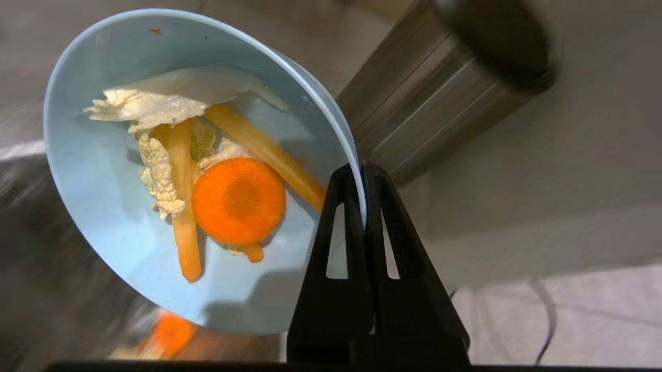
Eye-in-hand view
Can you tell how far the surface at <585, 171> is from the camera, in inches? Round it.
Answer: 16 in, roughly.
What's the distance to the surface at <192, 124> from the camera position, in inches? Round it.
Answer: Looks like 6 in.
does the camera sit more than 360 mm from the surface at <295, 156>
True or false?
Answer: False
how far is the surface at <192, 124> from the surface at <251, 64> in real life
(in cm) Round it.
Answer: The distance is about 4 cm.
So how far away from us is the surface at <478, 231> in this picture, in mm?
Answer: About 551 mm.
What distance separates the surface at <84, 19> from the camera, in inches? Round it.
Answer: About 22 in.
